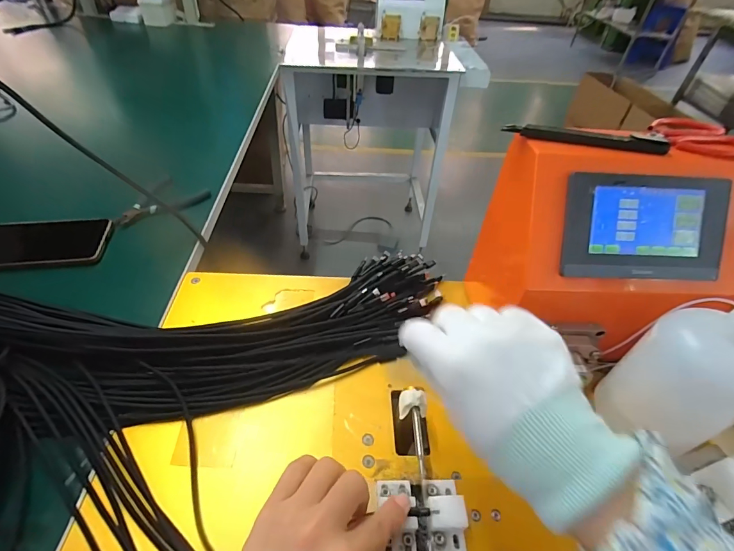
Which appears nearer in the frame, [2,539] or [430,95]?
[2,539]

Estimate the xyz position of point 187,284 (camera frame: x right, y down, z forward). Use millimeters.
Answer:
(-207, 10, 437)

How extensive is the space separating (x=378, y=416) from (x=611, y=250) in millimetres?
245

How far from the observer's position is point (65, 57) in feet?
4.091

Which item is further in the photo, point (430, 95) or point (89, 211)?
point (430, 95)

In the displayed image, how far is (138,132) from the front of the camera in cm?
140.4

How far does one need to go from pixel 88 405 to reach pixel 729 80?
2.584m

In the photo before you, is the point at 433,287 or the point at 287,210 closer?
the point at 433,287

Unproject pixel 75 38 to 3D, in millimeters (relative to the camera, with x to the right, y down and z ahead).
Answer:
(-979, -794, 1264)

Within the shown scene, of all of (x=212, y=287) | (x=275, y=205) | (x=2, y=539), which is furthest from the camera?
(x=275, y=205)

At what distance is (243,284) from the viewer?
0.445 metres

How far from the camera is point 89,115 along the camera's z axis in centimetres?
136.9

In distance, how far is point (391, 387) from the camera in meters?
0.364

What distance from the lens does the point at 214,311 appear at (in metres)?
0.417

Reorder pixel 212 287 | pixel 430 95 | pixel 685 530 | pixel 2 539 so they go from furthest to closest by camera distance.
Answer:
1. pixel 430 95
2. pixel 212 287
3. pixel 2 539
4. pixel 685 530

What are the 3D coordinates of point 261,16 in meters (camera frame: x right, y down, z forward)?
(-0.392, -0.962, 1.402)

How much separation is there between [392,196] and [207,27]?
3.251 ft

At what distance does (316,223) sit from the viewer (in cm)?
190.9

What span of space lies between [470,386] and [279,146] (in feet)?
5.130

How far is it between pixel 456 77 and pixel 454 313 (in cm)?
107.7

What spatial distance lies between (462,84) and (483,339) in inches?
43.52

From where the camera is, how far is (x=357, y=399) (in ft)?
1.165

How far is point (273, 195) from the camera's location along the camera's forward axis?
1709mm
